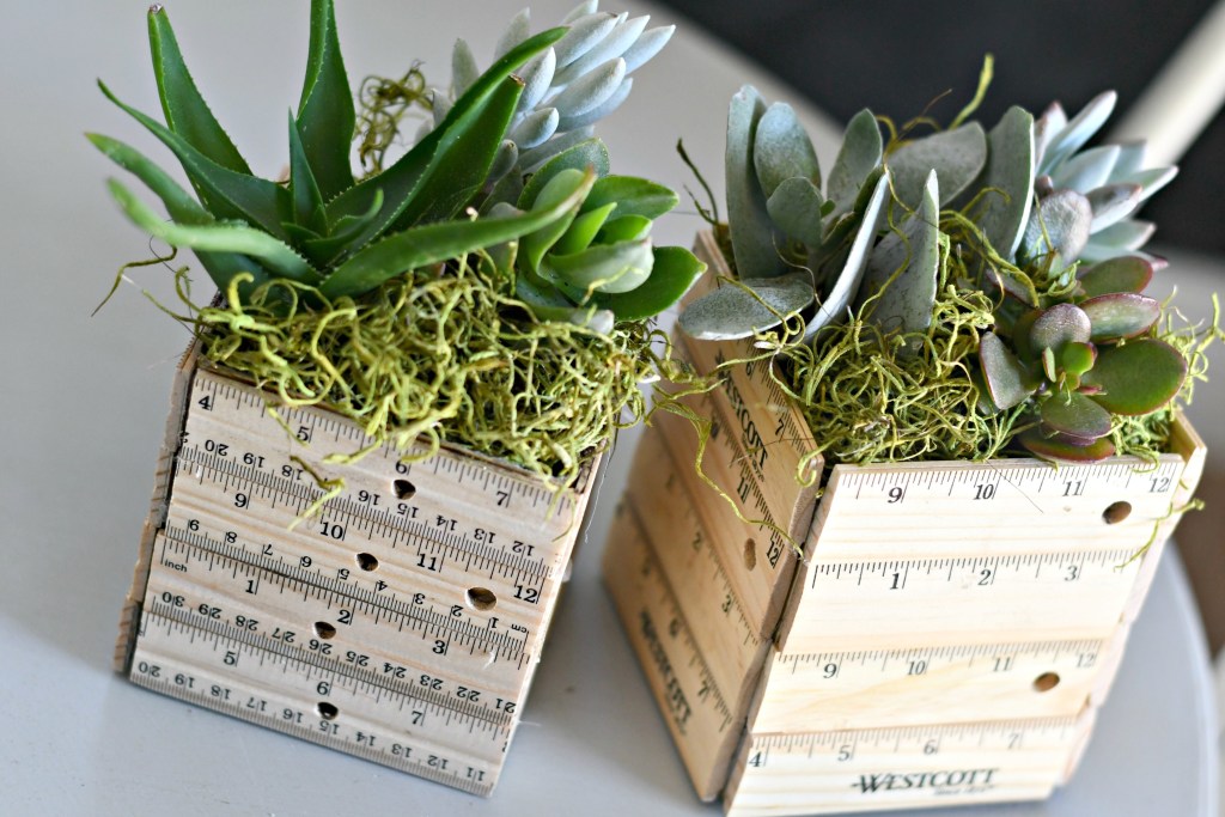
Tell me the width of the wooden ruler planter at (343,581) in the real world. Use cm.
11.2
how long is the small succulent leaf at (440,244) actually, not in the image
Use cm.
7.2
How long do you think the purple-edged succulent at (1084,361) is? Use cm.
5.9
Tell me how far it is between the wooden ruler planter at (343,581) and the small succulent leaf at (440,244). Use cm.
11.0
